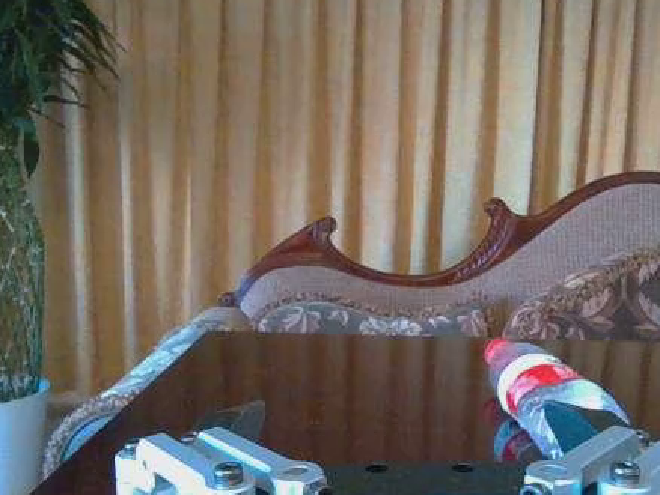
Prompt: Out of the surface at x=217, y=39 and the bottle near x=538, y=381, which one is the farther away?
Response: surface at x=217, y=39

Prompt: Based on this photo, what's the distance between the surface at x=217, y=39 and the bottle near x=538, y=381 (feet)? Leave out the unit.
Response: 7.4

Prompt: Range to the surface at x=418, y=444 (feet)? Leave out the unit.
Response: 1.6

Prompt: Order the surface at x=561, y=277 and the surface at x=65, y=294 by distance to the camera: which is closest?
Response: surface at x=561, y=277

